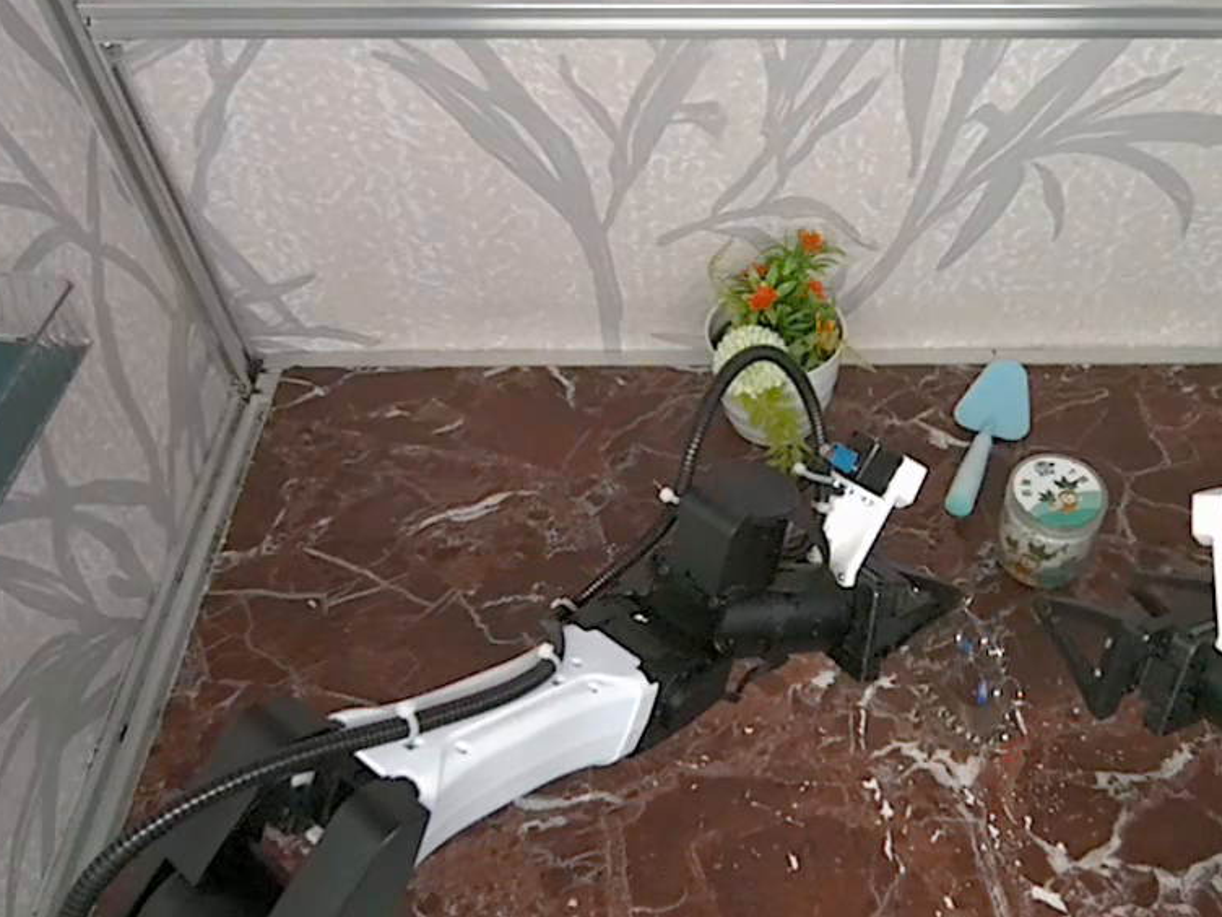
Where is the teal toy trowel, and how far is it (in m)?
(998, 402), 1.194 m
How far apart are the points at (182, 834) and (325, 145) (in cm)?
76.5
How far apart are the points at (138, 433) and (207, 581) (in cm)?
15.8
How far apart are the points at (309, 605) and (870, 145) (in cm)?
65.2
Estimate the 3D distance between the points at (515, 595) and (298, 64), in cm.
49.3
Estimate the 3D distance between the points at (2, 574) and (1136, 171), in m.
1.020
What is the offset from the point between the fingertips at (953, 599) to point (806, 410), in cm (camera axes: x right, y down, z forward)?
-10.3, -12.6, -6.7
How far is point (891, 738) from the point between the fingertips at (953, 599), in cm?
20.0
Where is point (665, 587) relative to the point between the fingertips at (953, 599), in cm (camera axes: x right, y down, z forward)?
-18.8, -2.0, -12.2
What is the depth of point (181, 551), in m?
1.148
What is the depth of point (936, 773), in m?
0.947
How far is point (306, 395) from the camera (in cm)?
122.5
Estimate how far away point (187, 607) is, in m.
1.076
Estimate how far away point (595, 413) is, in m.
1.207
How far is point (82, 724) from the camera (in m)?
1.012
